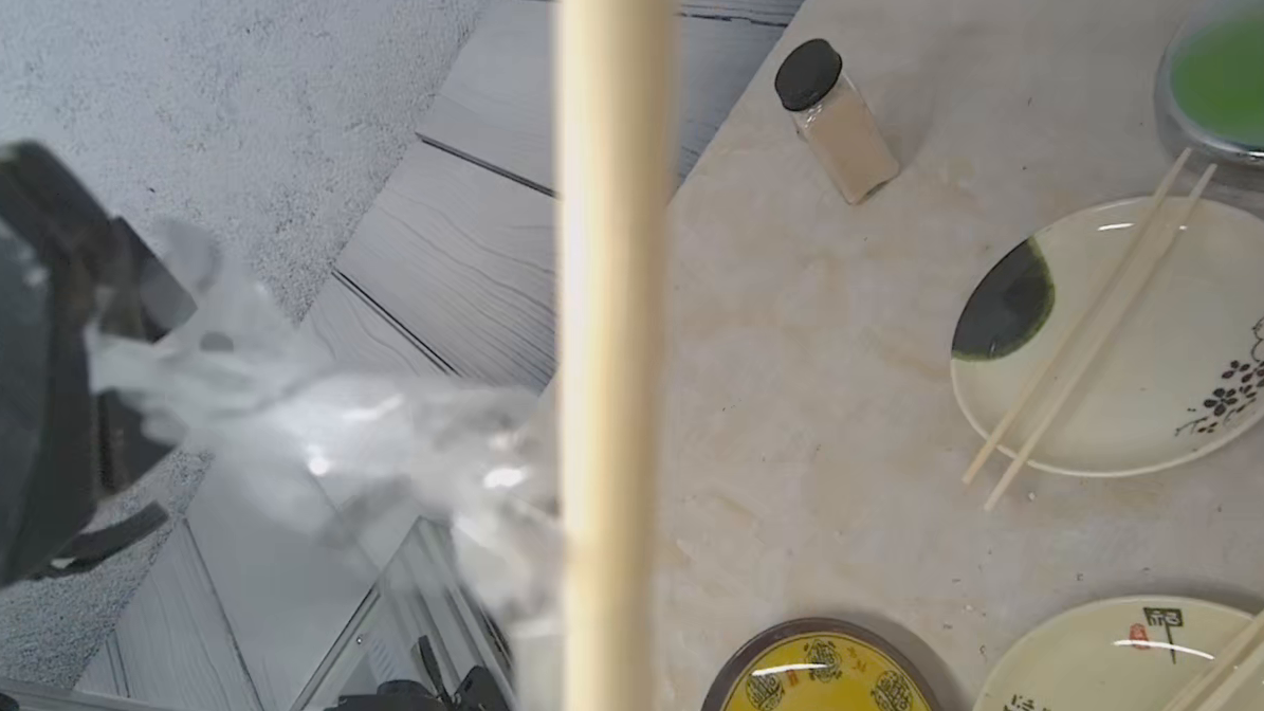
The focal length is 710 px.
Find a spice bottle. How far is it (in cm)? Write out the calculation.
Pixel: (821, 101)
Edge pixels: (794, 49), (870, 190)
Span in the image = √((870 − 794)² + (190 − 49)²) = 160 px
Physical span ≈ 10.7 cm
Distance from the camera = focal length × physical span / span in the image = 710 × 10.7 / 160 = 47.5 cm
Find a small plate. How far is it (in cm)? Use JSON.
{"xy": [1202, 361], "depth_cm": 34.0}
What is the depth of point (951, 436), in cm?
41.1
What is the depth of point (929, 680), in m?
0.369
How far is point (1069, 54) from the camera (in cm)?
45.6
